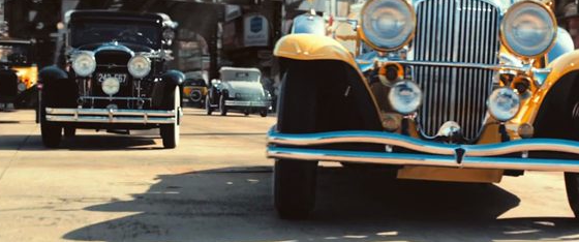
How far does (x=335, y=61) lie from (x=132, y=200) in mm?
2037

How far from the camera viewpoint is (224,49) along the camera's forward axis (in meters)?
56.2

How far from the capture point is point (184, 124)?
21.6 meters

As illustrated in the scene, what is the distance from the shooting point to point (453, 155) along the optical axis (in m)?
5.13

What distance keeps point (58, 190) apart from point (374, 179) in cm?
276

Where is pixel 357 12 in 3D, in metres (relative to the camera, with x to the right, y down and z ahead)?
(0.56, -0.90, 7.51)

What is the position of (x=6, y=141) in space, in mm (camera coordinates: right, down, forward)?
(-4065, 296, 13261)

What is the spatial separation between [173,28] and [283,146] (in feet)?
30.8

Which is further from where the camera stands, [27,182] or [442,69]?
[27,182]

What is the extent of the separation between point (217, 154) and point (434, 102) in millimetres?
6051

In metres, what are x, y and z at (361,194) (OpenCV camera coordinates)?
(0.56, 0.58, 7.02)

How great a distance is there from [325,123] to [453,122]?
815 mm

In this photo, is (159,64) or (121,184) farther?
(159,64)

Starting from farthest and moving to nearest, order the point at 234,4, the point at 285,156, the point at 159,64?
1. the point at 234,4
2. the point at 159,64
3. the point at 285,156

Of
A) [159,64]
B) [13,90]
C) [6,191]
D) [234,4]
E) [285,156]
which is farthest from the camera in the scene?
[234,4]

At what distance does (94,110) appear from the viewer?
40.1 feet

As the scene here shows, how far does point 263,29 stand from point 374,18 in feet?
145

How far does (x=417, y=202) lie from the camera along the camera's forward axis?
22.0ft

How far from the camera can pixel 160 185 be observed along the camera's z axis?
7607 millimetres

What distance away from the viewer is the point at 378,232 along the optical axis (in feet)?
17.3

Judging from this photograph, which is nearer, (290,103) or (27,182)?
(290,103)

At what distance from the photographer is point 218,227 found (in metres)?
5.37

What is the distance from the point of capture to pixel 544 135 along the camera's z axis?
5.70 m
